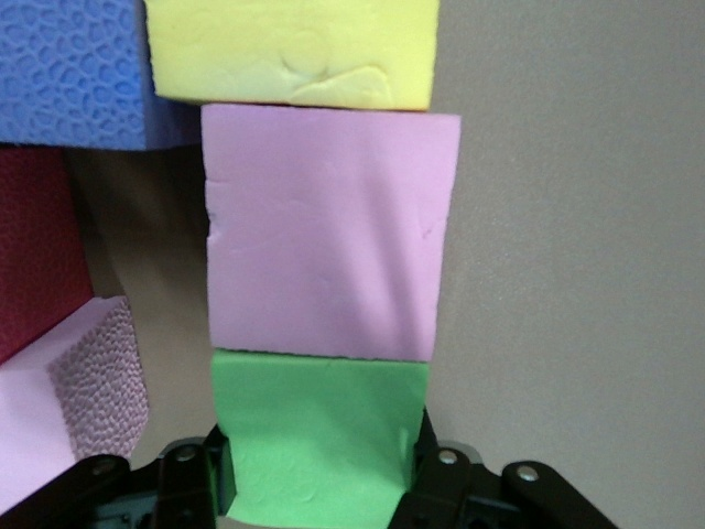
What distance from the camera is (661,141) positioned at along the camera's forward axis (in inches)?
5.73

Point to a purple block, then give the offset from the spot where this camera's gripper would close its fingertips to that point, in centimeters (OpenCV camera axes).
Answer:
(328, 231), offset (0.4, -7.1, -6.3)

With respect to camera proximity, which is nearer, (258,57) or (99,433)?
(258,57)

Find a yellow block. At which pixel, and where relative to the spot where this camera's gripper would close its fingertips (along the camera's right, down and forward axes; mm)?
[292,49], offset (-3, -109, -74)

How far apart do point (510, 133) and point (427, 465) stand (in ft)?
0.36

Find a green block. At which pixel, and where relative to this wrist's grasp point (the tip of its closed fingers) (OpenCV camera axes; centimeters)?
(320, 434), offset (0.0, -1.6, -4.5)

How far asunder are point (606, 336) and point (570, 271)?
0.03 m

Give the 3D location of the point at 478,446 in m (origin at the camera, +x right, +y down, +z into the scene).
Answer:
(0.054, 0.079, 0.188)

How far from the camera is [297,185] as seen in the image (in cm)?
9.8

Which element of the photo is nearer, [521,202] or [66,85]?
[66,85]

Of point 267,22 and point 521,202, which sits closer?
point 267,22

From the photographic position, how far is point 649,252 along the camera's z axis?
15.8 cm

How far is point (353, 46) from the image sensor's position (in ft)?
0.29

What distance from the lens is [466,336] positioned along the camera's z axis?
17.2 cm

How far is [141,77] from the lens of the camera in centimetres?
9.4

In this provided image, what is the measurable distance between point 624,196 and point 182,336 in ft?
0.59

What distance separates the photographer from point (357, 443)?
0.12 meters

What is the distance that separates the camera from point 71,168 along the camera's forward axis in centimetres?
15.9

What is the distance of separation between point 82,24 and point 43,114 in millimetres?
22

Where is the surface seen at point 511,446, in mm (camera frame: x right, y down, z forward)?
(69, 78, 187)
